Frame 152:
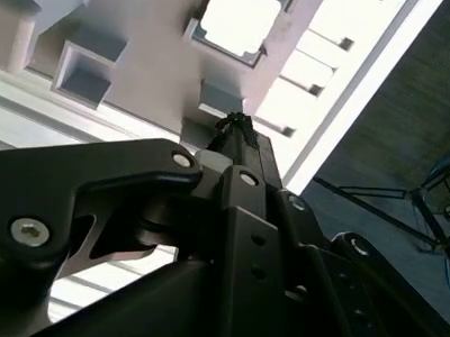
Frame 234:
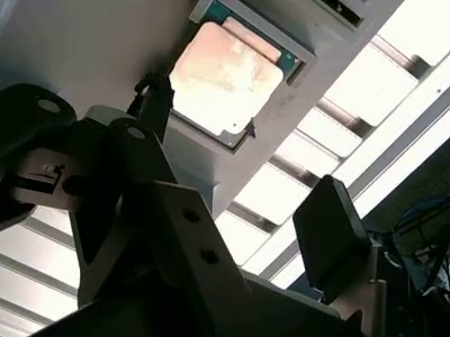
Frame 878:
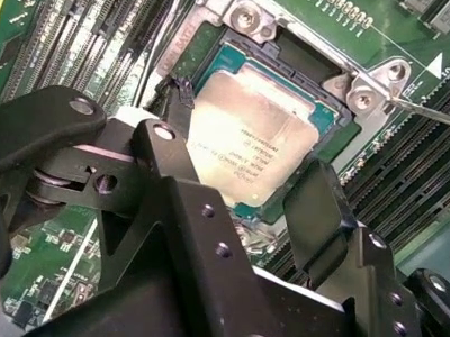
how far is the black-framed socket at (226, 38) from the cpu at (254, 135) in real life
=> 3.3 cm.
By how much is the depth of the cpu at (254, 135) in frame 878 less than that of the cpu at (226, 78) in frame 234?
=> 4.7 cm.
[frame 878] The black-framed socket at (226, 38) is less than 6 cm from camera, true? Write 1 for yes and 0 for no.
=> 0
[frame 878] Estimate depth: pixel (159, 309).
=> 7.0 cm.
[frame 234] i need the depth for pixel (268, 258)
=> 28.4 cm.
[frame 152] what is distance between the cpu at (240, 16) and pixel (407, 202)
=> 115.6 cm.
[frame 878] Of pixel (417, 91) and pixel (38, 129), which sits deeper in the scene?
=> Pixel (417, 91).
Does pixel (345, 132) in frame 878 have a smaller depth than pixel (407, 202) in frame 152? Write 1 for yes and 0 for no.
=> 1
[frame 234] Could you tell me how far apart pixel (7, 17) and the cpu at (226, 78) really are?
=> 10.2 cm.
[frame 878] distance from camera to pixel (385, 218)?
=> 17.5 cm.
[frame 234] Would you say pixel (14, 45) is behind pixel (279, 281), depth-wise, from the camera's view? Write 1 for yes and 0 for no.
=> 0
